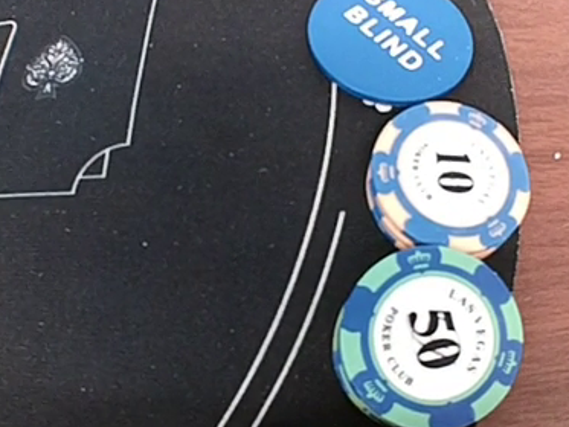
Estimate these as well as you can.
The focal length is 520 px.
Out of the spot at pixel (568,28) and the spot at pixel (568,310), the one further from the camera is the spot at pixel (568,28).
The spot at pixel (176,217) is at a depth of 12.7cm.
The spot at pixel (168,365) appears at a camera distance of 11.4cm.
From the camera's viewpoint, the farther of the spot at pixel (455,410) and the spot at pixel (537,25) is the spot at pixel (537,25).
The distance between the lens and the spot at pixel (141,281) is 12.1cm.
